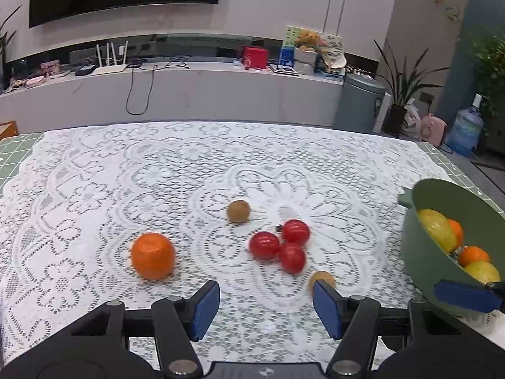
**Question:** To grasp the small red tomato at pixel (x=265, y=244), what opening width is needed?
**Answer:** Just about 3.1 cm.

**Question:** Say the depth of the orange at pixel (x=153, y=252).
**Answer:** 23.3 cm, roughly.

